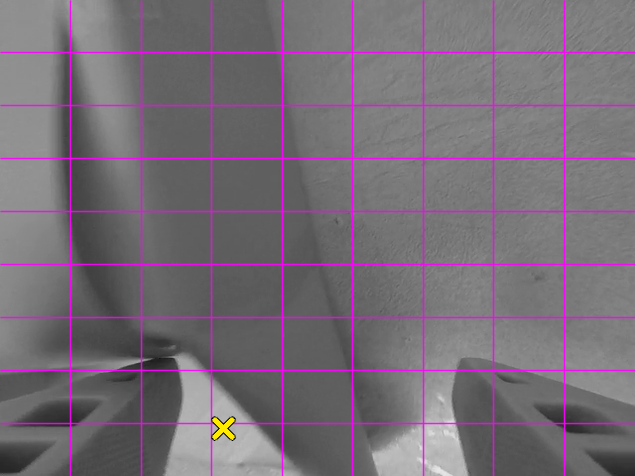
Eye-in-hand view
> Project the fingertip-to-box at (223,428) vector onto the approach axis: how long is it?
3.2 centimetres
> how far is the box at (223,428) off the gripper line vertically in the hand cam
Down 6.2 centimetres
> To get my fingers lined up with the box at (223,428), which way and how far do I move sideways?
Left 3.7 centimetres
